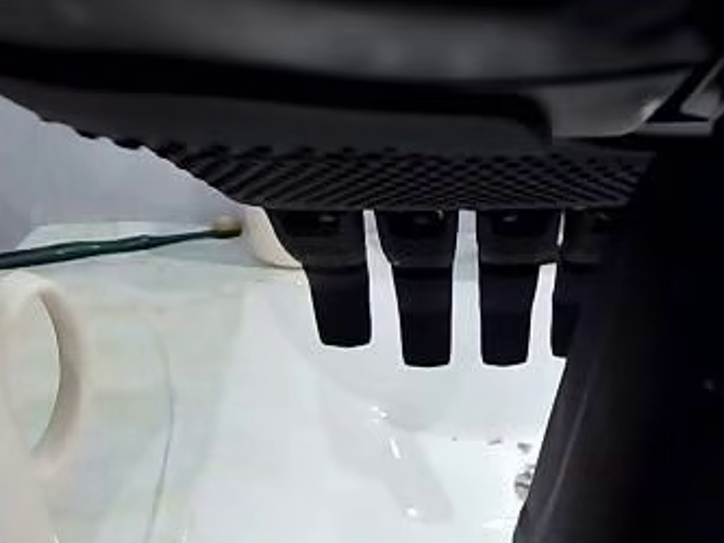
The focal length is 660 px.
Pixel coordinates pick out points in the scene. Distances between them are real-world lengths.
**Question:** Distance, the point at <201, 320> to the point at <85, 248>?
**Answer:** Approximately 128 millimeters.

**Question:** How far is the point at <175, 155> located from the point at <570, 528>?
**Answer:** Approximately 55 millimeters.

**Question:** What is the depth value of the point at <579, 16>?
**Answer:** Approximately 48 millimeters.

